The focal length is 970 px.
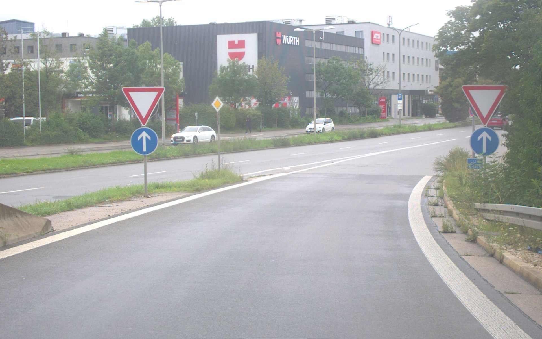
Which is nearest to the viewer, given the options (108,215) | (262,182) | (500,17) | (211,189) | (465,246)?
(465,246)

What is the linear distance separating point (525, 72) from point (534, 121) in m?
2.06

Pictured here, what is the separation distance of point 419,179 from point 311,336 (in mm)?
27725

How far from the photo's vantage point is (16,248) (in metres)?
13.8

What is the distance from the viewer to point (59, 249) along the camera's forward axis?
44.6 ft

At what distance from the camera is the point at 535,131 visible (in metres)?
21.6

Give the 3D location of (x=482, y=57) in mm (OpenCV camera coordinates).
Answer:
(5706, -2868, 25833)

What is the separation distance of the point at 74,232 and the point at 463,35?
44.8ft

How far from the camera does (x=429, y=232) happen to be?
1736 cm

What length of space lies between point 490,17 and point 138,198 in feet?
33.5

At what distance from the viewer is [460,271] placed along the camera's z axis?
12262 millimetres

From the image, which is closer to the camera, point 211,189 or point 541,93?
point 541,93

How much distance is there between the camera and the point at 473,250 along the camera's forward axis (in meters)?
14.7

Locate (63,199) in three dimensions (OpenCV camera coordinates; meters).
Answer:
(-5.36, 0.88, 25.22)

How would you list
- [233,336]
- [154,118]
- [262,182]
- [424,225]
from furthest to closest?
1. [262,182]
2. [154,118]
3. [424,225]
4. [233,336]

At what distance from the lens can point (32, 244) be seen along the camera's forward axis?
558 inches

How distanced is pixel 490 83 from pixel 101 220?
11229mm

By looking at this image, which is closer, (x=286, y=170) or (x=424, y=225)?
(x=424, y=225)

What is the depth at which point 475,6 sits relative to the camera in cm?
2613

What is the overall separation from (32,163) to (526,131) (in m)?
24.3

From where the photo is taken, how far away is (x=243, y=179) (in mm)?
33127

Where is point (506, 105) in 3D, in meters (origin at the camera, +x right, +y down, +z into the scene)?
(6.09, -1.53, 24.77)

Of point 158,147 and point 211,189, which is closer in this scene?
point 158,147
